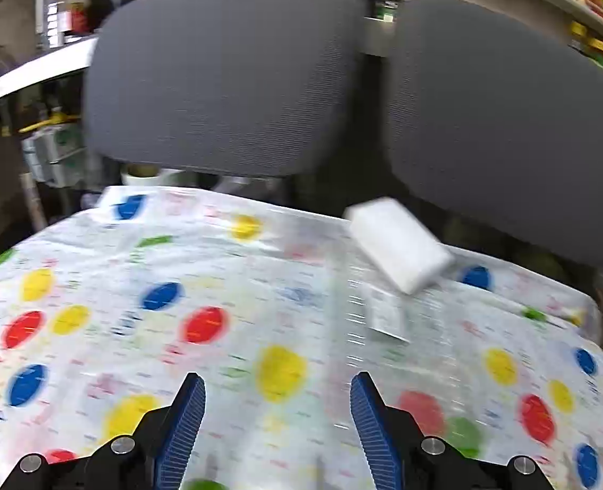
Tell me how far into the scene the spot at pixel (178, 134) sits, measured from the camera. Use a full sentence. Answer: In this image, the depth of the spot at pixel (178, 134) is roughly 0.380 m.
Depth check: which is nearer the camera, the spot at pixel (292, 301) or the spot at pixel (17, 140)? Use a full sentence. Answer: Comparing the spot at pixel (292, 301) with the spot at pixel (17, 140), the nearer to the camera is the spot at pixel (292, 301).
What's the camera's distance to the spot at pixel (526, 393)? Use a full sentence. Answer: Measured from the camera, the spot at pixel (526, 393) is 0.229 m away.
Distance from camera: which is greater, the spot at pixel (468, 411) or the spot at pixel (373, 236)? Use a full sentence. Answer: Of the two, the spot at pixel (468, 411) and the spot at pixel (373, 236), the farther is the spot at pixel (373, 236).
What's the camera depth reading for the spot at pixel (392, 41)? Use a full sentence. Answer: Along the camera's viewing axis, the spot at pixel (392, 41) is 0.309 m out.
